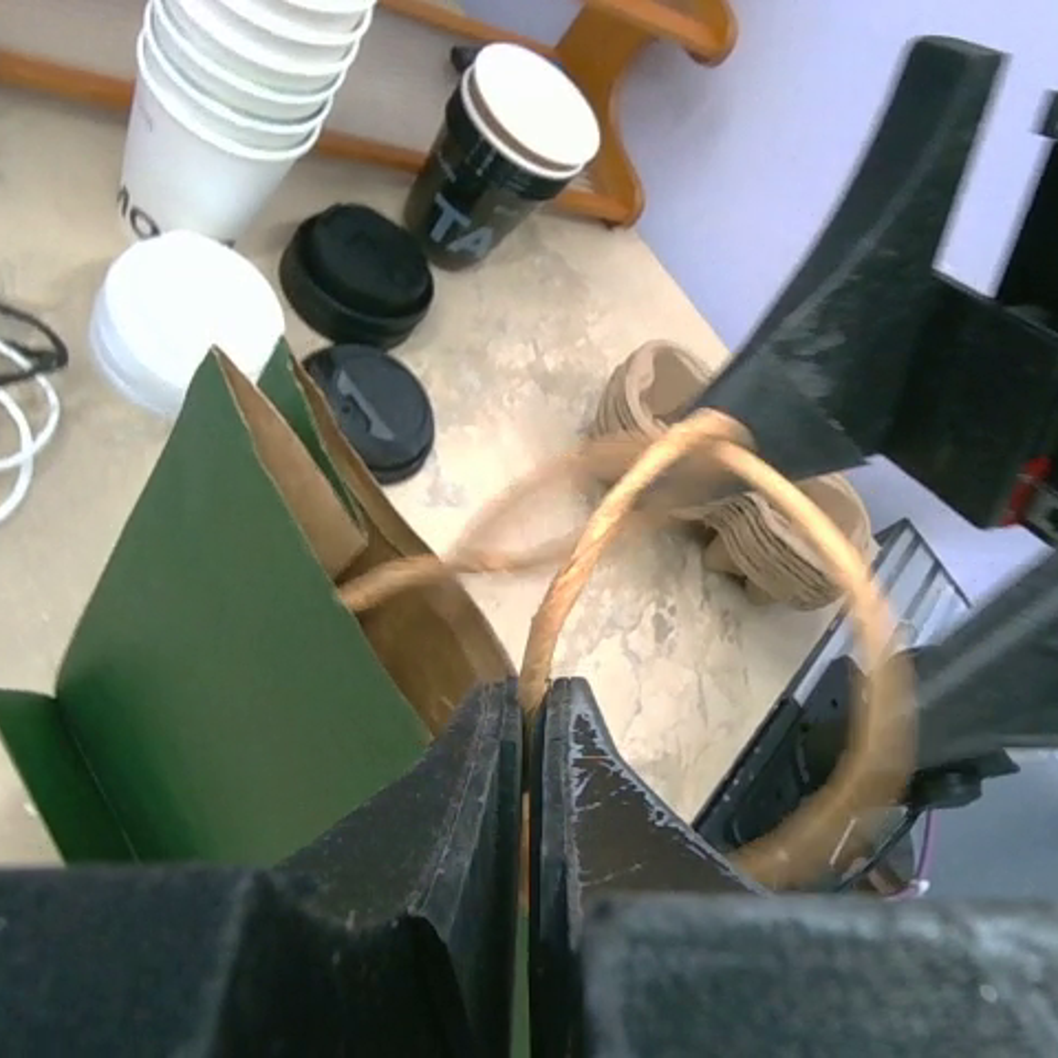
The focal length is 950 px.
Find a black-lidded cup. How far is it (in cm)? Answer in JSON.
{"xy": [514, 142], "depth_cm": 54.5}
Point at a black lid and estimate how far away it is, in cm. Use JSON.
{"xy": [373, 391], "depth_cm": 54.7}
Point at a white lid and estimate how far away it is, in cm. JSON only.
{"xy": [184, 298], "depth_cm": 46.1}
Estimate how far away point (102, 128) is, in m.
0.53
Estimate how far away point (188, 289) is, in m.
0.47
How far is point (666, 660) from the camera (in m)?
0.61
